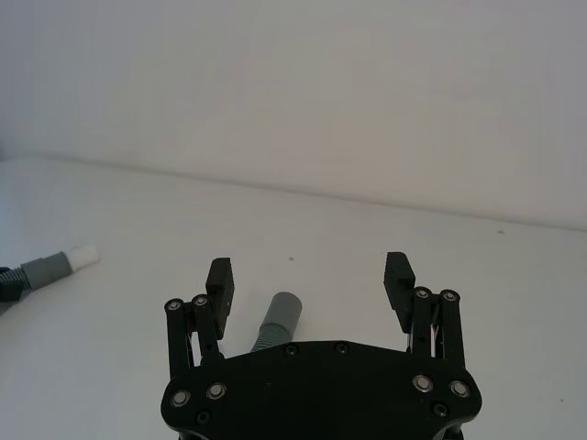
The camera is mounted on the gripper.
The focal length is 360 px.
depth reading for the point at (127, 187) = 631 mm
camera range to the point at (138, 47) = 601 mm
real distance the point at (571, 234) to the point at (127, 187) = 725 mm
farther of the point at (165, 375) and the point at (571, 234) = the point at (571, 234)
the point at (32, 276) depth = 399 mm
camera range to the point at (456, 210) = 591 mm
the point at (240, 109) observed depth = 607 mm
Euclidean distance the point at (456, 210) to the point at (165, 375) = 493 mm
